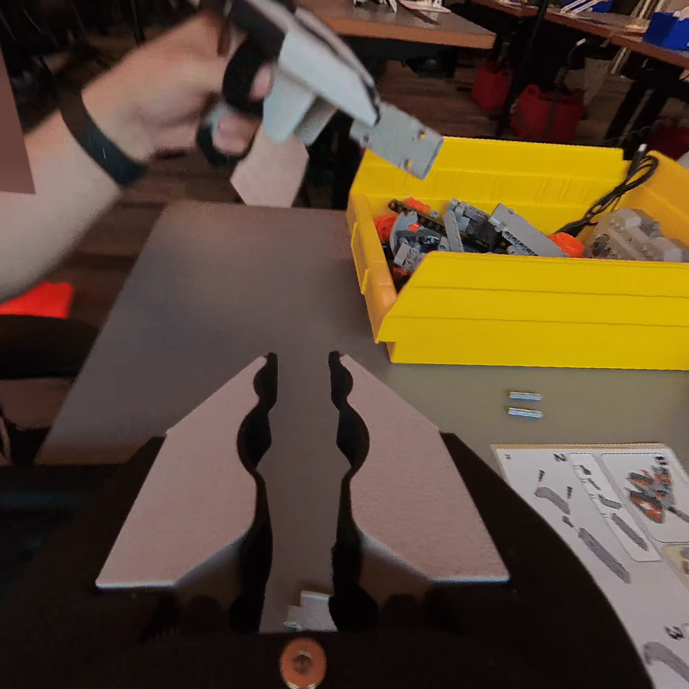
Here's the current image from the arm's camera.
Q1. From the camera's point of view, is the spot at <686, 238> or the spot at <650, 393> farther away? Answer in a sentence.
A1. The spot at <686, 238> is the more distant one.

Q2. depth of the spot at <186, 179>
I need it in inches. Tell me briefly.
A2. Estimated at 87.3 inches.

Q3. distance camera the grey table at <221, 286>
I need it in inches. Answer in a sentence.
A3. The grey table at <221, 286> sits about 14.1 inches away.

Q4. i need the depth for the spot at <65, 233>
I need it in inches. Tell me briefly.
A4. Approximately 12.7 inches.

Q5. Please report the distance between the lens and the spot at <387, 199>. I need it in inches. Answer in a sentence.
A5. I'd estimate 16.7 inches.

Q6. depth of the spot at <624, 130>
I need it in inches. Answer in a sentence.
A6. The depth is 108.8 inches.

